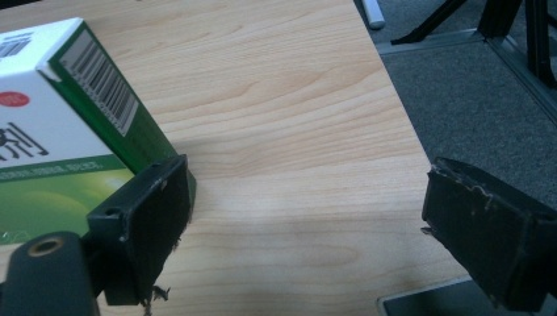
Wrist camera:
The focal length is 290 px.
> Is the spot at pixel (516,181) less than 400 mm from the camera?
No.
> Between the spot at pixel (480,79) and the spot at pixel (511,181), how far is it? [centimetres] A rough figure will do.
42 cm.
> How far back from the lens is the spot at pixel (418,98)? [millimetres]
971 mm.
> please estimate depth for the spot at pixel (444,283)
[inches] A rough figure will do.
4 in.
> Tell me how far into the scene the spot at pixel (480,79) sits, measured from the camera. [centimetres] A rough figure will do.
97 cm.
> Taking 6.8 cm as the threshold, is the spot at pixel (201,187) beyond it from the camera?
Yes.
